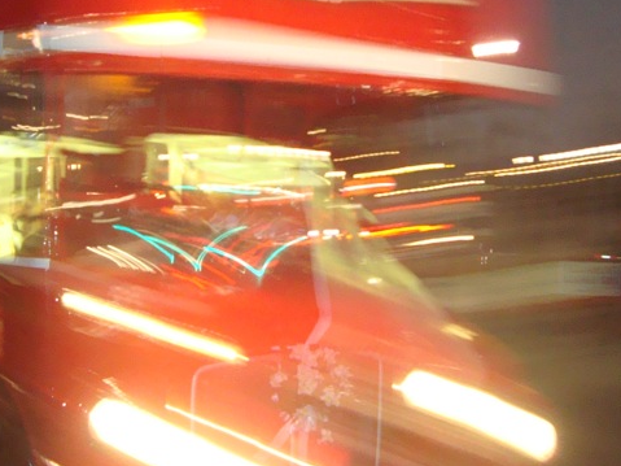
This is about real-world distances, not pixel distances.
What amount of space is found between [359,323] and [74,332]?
1.31 m

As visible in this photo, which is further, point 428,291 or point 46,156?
point 428,291

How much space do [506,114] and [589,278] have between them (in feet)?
23.8

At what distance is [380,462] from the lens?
4.71 meters

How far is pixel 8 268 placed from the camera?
4188 mm

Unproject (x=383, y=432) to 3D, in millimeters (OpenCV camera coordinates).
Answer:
(322, 887, 4695)

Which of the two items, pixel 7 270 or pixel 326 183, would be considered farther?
pixel 326 183

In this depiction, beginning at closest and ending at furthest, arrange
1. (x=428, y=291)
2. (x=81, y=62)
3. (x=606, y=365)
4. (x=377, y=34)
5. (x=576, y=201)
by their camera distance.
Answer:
(x=81, y=62)
(x=377, y=34)
(x=428, y=291)
(x=606, y=365)
(x=576, y=201)

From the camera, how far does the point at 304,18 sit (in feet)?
14.8

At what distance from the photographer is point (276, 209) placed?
483cm

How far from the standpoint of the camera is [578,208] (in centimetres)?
1315

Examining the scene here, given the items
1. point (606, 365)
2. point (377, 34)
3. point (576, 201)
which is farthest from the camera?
point (576, 201)

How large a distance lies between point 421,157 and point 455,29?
69 centimetres

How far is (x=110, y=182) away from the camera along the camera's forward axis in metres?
4.15

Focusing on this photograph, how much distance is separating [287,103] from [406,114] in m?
0.77

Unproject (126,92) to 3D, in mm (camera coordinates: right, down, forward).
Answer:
(-727, -553, 4108)

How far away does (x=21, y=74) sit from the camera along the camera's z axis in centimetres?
400

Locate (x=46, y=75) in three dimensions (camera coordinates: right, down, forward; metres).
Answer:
(-1.00, -0.59, 3.93)

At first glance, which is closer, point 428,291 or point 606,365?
point 428,291

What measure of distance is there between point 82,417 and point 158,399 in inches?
11.9

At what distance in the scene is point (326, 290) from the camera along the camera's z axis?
4.83m

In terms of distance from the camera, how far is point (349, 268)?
513 centimetres

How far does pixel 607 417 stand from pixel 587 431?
66cm
